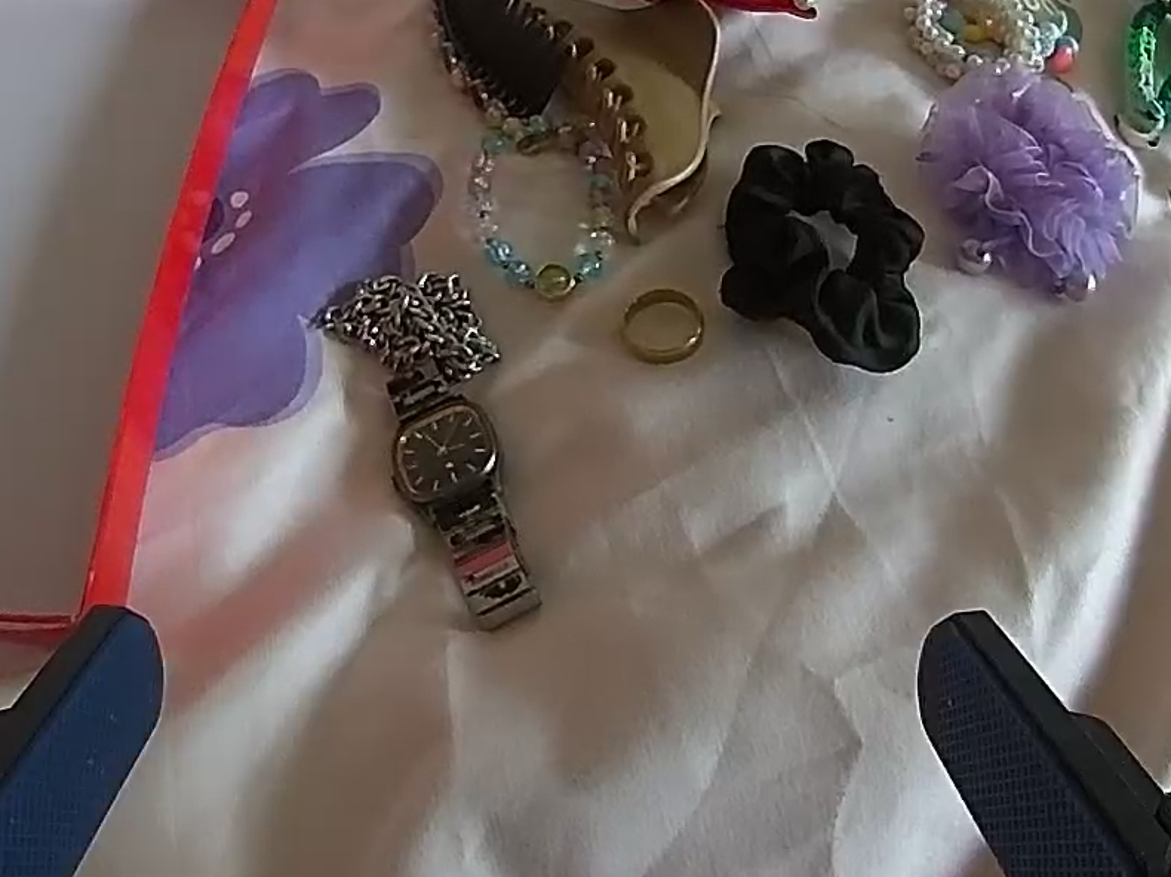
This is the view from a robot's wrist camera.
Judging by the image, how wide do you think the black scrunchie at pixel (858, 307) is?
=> 5.6 cm
